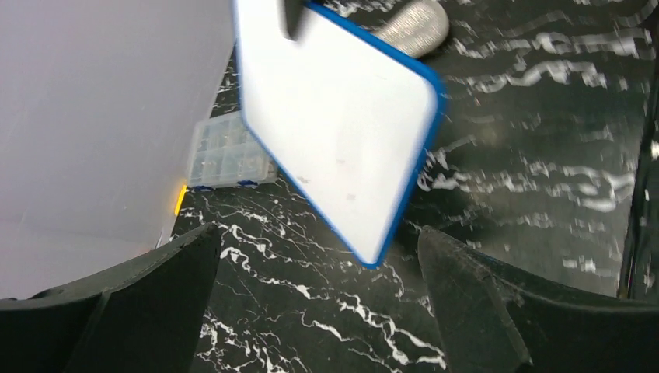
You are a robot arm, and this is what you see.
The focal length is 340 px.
Q: sideways move needed to align with the whiteboard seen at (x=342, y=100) in centimeters?
A: Right by 1.7 cm.
Q: If the gripper moves 32 cm in the direction it points, is it still short of the whiteboard, or not?
A: No.
